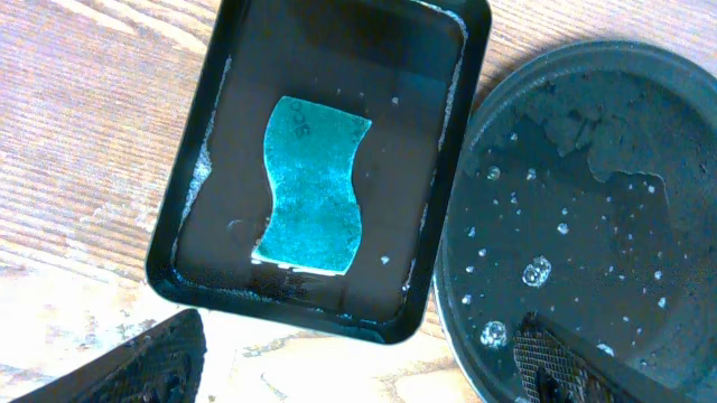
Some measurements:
The green sponge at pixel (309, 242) sits 18.3 cm from the gripper's fingertips.
